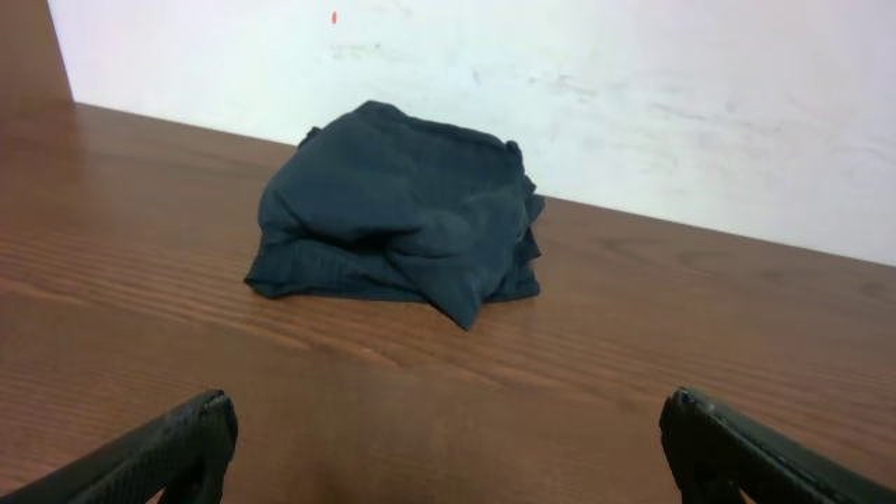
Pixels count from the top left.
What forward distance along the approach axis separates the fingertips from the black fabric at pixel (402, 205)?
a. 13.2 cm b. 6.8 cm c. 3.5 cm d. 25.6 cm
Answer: d
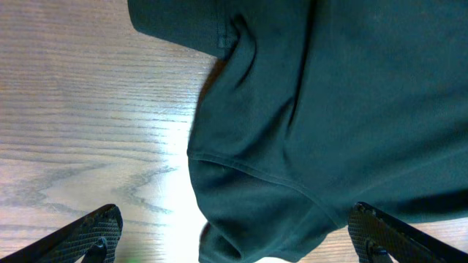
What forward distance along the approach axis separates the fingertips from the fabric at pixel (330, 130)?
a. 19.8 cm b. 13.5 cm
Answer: b
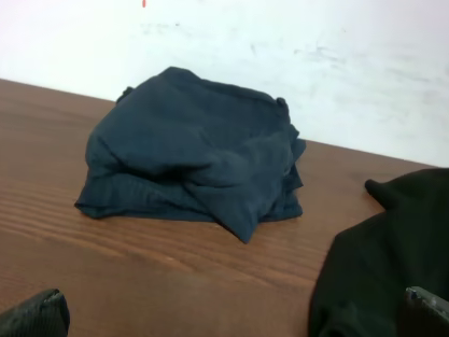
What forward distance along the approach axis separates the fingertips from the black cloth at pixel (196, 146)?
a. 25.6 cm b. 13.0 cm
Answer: a
